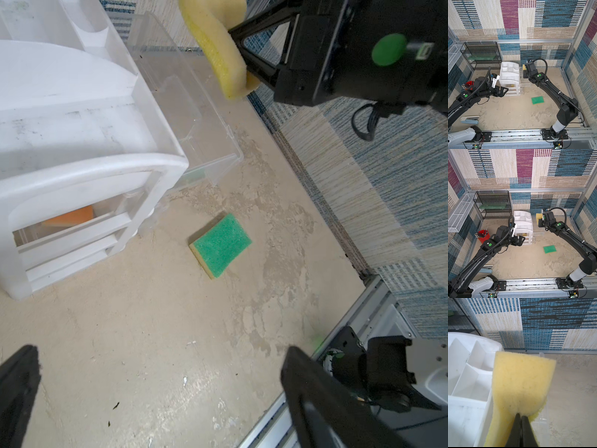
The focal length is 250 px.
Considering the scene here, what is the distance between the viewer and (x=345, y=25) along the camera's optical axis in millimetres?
179

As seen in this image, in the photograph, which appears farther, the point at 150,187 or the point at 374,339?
the point at 374,339

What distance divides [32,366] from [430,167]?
743mm

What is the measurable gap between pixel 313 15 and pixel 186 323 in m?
0.374

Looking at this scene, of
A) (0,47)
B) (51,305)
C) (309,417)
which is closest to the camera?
(309,417)

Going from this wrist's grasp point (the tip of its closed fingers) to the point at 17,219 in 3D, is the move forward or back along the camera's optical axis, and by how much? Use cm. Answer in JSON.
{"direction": "forward", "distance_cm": 2.6}

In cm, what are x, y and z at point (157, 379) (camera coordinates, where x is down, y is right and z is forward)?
(20.7, -9.6, 34.8)

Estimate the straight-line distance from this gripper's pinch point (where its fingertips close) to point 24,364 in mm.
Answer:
49

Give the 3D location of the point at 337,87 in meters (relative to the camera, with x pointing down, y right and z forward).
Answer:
(-0.091, 0.076, 0.199)

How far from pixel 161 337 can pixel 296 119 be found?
0.649 m

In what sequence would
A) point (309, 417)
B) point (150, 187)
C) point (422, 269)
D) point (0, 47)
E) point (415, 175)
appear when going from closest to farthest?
point (309, 417) < point (0, 47) < point (150, 187) < point (415, 175) < point (422, 269)

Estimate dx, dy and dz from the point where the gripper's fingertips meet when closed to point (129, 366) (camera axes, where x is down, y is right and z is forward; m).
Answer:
(0.137, -0.109, 0.237)

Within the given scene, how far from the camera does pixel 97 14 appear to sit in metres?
0.224

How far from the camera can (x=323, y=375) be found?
87 millimetres

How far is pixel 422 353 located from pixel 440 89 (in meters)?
0.360

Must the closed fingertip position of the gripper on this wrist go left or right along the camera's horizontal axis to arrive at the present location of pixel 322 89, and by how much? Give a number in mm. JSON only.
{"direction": "right", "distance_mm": 89}

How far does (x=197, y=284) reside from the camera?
0.437 metres

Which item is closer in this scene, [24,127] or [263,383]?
[24,127]

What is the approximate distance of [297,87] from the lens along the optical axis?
200mm

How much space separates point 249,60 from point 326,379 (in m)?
0.229

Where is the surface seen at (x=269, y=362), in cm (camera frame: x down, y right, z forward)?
(22.4, 7.1, 46.9)

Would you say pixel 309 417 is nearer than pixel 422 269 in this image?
Yes

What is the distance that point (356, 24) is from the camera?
0.178 m

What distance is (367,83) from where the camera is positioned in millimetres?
191

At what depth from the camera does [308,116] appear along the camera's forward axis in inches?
29.01

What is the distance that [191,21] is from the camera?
0.693 feet

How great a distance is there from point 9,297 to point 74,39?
0.964 feet
